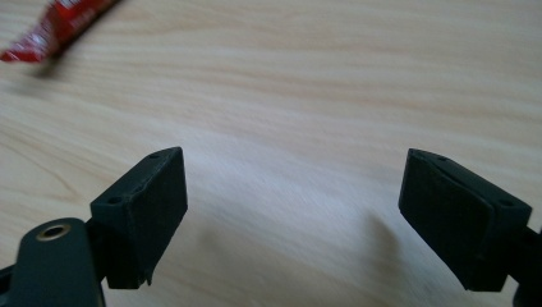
Q1. Tell me if the spot at <492, 83> is farther away than the spot at <41, 188>. True or false?
A1. true

Q2. Give the depth of the spot at <192, 86> relative to the camera. No need to be exact.
A2. roughly 155 millimeters

Q3. Tell me the distance from the viewpoint to the spot at <30, 111>. No need to be exact.
A3. roughly 148 millimeters

Q4. Compared with the spot at <414, 219>, is the spot at <40, 47> farther from the camera? True or false?
A4. true

Q5. How far into the scene is the spot at <61, 28>, counting from the camera? No need to be exact.
A5. roughly 168 millimeters

